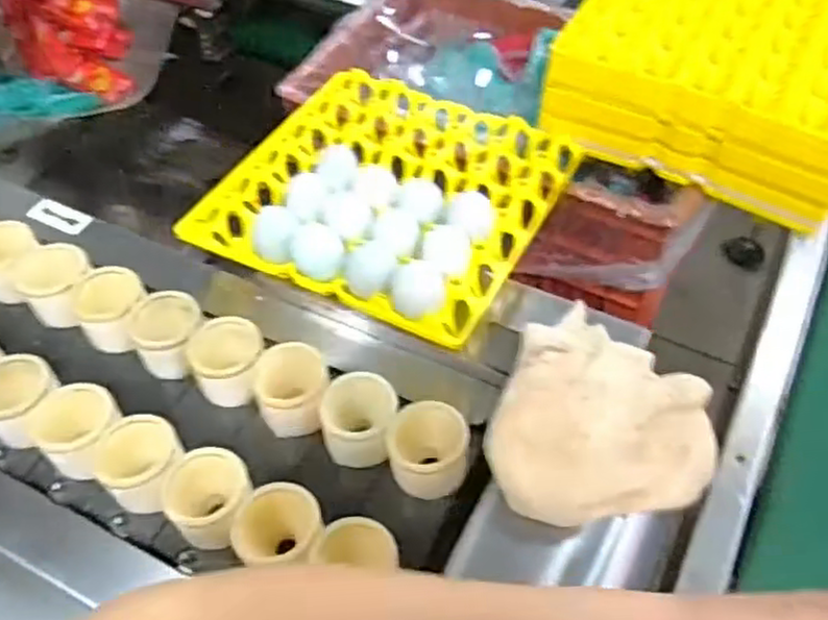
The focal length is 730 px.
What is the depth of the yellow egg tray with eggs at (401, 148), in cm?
68.7
